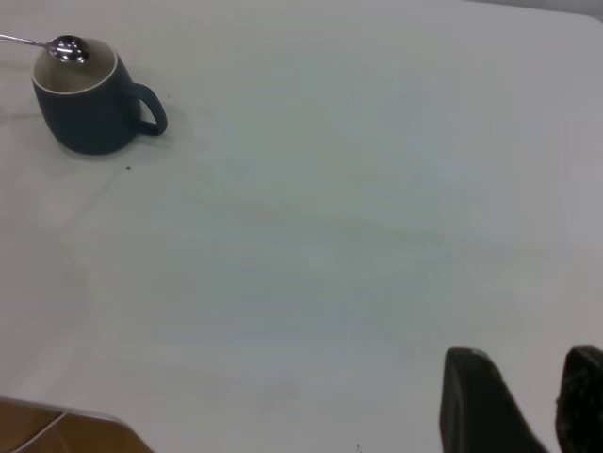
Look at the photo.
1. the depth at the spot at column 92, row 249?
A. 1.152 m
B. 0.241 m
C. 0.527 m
C. 0.527 m
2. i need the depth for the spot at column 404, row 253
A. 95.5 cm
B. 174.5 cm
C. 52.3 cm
C. 52.3 cm
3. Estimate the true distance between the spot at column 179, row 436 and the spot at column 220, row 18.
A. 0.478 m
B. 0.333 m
A. 0.478 m
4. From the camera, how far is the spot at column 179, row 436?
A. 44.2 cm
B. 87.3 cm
A. 44.2 cm
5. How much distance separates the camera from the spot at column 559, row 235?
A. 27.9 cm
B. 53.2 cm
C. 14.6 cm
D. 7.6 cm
B. 53.2 cm
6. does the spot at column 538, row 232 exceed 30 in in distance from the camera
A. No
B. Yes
A. No
